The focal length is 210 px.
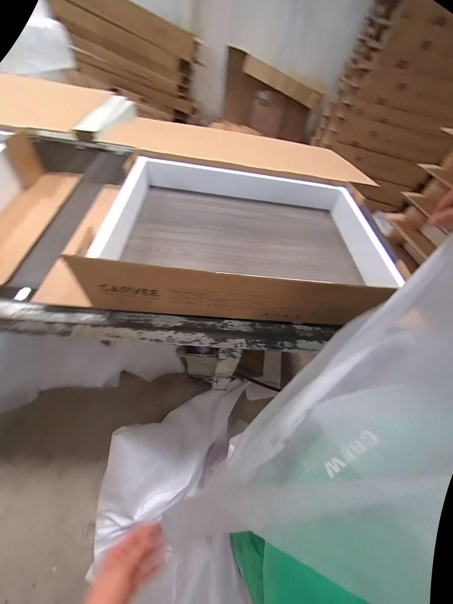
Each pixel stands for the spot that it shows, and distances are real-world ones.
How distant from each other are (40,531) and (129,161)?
1.501 meters

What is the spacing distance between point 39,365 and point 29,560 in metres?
0.765

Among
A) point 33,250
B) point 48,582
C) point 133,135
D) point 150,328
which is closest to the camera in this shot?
point 150,328

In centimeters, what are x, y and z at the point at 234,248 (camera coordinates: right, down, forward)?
(2.8, -18.4, 72.3)

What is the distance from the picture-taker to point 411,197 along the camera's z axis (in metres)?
1.182

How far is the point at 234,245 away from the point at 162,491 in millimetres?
1030

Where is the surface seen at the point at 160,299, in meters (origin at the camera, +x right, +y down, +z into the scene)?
(-0.167, -0.007, 0.531)

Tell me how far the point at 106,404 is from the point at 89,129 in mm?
1860

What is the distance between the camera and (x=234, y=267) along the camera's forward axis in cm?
68.2

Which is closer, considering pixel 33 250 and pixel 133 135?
pixel 33 250

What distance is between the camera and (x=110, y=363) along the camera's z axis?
1149mm

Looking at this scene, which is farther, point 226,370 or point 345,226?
point 226,370

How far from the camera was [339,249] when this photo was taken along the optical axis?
80.4 cm

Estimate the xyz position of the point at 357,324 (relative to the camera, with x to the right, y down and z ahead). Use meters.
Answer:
(0.236, 0.041, 0.382)

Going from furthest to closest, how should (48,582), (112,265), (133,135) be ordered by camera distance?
(133,135) → (48,582) → (112,265)

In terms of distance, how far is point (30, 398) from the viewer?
109.6 cm

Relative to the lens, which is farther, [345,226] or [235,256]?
[345,226]

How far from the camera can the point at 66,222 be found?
75.5cm

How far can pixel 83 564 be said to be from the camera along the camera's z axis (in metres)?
0.829

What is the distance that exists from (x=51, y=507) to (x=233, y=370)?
970 mm

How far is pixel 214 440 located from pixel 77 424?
2.271 ft

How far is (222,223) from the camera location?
0.786 metres

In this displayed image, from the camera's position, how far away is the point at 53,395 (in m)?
1.098
